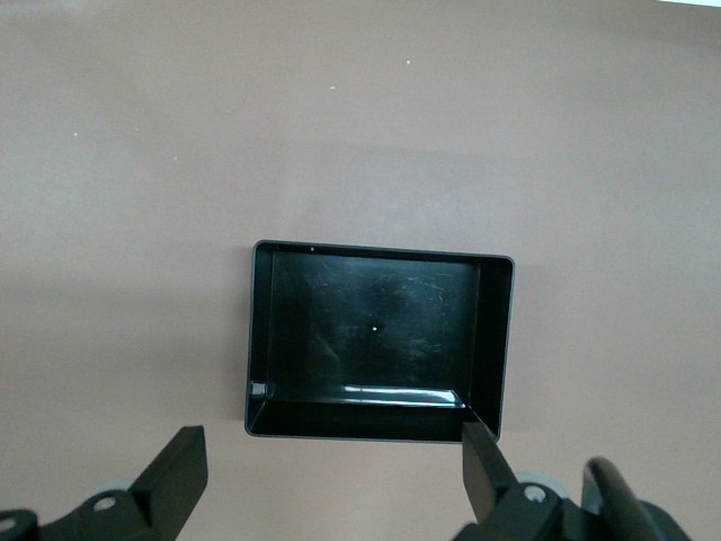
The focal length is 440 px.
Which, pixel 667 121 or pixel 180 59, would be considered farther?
pixel 667 121

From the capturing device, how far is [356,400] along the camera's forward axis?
64.4 cm

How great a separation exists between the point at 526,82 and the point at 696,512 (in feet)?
2.349

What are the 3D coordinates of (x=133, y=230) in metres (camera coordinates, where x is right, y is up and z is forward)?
(-0.325, 0.059, 0.613)

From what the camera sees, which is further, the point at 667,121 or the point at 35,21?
the point at 667,121

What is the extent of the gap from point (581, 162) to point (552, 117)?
79 mm

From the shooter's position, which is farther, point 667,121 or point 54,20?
point 667,121

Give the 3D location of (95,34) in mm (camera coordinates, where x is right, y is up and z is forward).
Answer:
(-369, 327, 594)

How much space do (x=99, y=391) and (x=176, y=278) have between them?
0.653 ft

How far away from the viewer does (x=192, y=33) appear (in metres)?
0.600

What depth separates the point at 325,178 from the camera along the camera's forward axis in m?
0.623

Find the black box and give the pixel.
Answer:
[493, 339]

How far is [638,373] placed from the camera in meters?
0.664

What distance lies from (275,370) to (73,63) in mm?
510

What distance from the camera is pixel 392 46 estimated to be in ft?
2.017

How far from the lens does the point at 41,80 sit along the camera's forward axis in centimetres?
59.4

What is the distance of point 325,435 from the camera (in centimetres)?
54.9

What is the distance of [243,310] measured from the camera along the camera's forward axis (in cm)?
63.0
